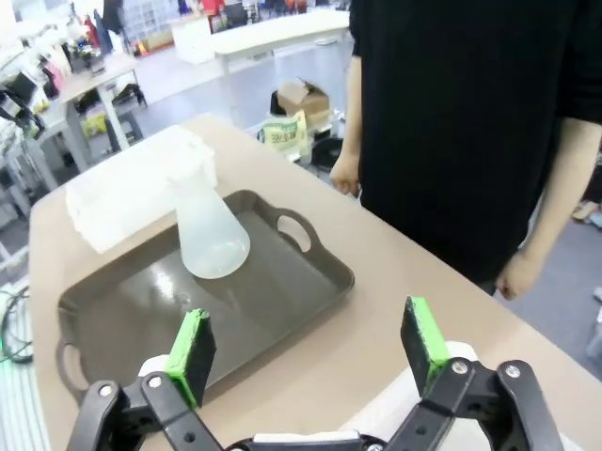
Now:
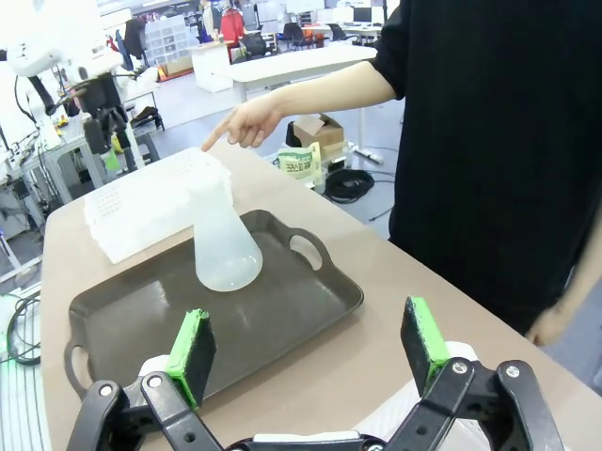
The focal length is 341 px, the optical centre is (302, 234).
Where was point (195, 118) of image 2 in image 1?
[177, 92]
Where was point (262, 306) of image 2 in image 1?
[252, 292]
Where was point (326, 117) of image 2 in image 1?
[311, 86]
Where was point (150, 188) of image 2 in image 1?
[132, 172]
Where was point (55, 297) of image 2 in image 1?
[43, 294]
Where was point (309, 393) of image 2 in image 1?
[304, 382]
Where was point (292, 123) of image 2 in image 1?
[275, 92]
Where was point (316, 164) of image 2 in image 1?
[302, 134]
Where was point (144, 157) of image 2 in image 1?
[127, 135]
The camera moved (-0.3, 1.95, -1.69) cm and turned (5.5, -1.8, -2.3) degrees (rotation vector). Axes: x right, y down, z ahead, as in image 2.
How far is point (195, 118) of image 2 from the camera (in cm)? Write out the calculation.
In image 1: (177, 92)
Lens distortion: too large to triangulate
Estimated depth ≈ 410.9 cm
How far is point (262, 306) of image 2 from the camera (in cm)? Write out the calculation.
In image 1: (252, 292)
Lens distortion: small
Without the rotation = (252, 292) rotated by (-5.5, 1.8, 2.3) degrees = (259, 324)
Disparity in y = 324 - 306 = 18 px
Pixels from centre = 324 - 234 = 90 px
Depth = (focal length · move down - pixels from centre · move ahead) / disparity = (341 · 1.95 - 90 · (-1.69)) / 18 = (664.95 - (-152.1)) / 18 = 817.05 / 18 = 45.4 cm
